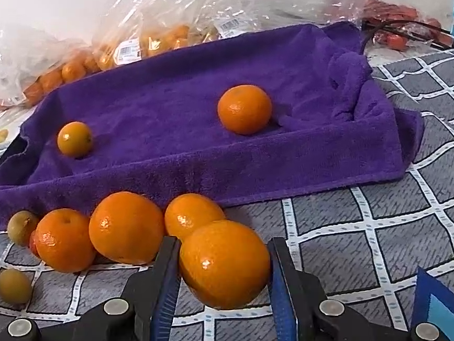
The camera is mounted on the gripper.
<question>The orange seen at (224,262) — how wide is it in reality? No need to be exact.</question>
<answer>I'd estimate 3 cm.</answer>
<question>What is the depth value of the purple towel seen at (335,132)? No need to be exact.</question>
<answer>It's about 17 cm away.</answer>
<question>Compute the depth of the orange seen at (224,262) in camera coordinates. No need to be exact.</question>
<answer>Around 10 cm.</answer>
